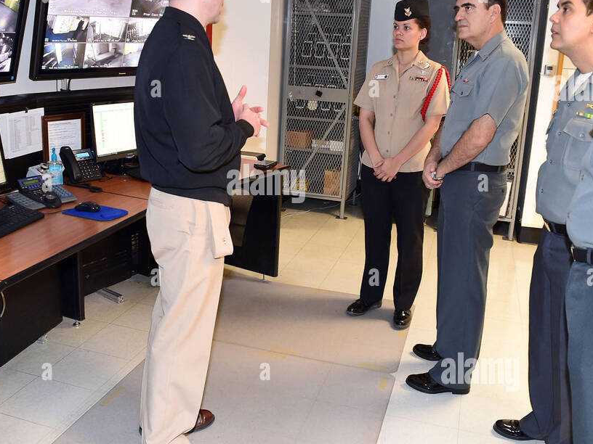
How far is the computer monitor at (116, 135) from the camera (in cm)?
368.0
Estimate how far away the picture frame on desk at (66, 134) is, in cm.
343.4
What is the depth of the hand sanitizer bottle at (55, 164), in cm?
326.7
